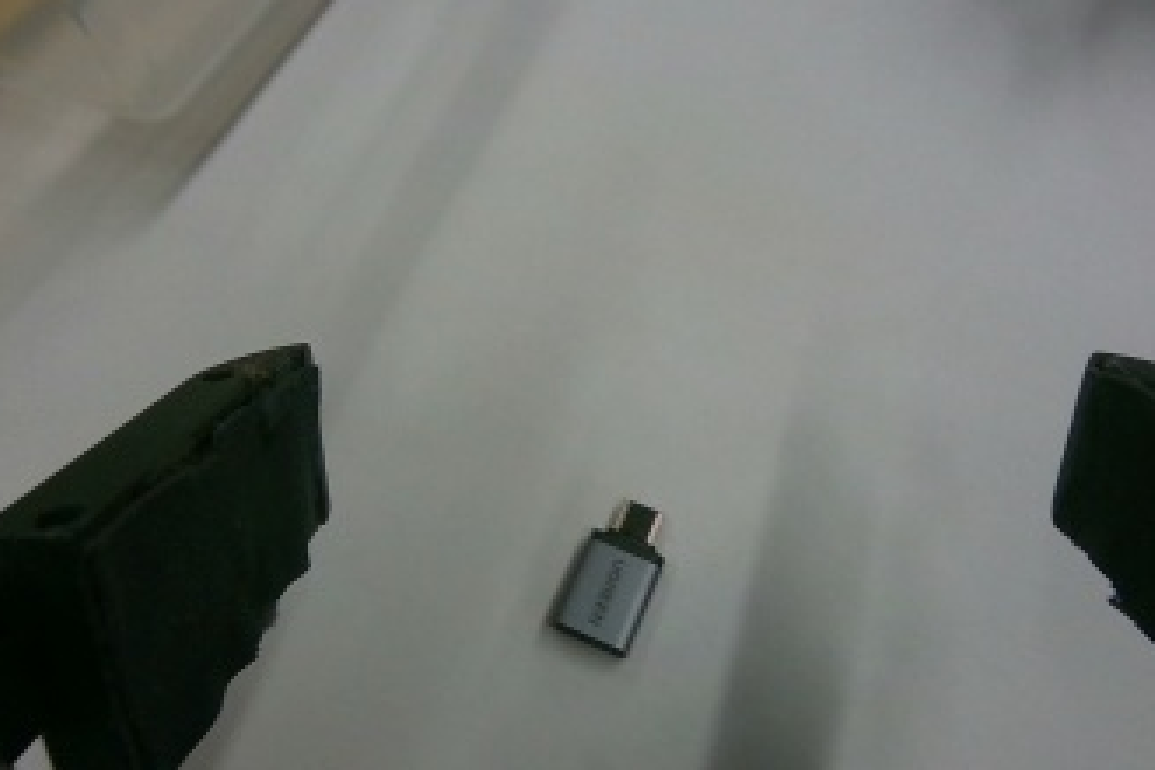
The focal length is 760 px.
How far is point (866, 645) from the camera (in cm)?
13.4
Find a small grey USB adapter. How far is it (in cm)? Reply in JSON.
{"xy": [614, 575], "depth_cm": 13.5}
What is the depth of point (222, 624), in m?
0.07
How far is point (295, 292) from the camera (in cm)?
16.7
